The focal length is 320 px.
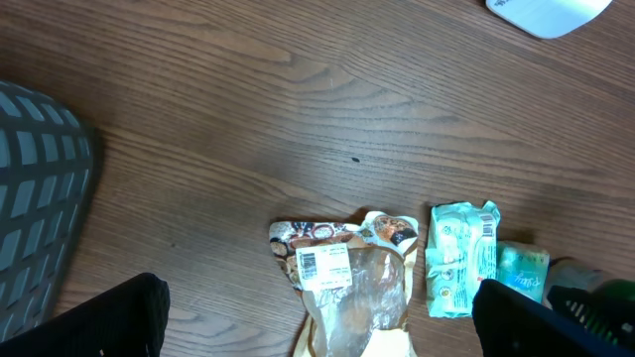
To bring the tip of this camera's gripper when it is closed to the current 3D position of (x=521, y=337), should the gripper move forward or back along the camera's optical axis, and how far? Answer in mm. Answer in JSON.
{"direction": "back", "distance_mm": 20}

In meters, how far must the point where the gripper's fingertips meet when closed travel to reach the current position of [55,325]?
0.061

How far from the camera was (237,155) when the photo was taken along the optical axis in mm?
322

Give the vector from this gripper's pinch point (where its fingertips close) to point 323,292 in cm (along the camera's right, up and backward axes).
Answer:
(0.5, -7.2, -20.8)

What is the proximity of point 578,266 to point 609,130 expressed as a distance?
0.515 feet

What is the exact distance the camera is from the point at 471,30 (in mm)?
331

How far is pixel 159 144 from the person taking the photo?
0.314 m

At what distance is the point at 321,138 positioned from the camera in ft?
1.078

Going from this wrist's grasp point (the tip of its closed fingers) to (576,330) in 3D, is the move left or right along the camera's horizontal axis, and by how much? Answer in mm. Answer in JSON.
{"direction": "right", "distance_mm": 53}

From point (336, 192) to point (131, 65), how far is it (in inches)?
9.18

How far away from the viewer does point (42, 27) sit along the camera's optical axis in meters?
0.291

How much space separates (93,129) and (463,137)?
0.373 m

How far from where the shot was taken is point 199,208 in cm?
32.5

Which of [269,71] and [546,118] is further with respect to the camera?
[546,118]

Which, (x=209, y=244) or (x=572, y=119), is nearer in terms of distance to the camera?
(x=209, y=244)

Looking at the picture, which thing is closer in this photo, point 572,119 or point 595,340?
point 595,340

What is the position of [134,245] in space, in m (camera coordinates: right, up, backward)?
(-0.186, -0.067, -0.323)

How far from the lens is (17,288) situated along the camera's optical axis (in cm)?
22.3

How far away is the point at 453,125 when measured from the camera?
341mm

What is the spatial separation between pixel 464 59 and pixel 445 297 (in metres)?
0.247

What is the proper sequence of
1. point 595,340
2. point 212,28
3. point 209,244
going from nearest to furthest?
point 595,340 → point 212,28 → point 209,244

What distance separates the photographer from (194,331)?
340 mm

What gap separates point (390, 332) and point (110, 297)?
30.5cm

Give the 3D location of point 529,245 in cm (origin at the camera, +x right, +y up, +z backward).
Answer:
(23.2, -7.3, -35.2)

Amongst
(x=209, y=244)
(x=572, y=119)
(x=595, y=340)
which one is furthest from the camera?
(x=572, y=119)

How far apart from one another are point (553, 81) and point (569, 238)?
0.591 feet

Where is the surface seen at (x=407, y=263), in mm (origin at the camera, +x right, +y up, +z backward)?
(90, -86, -330)
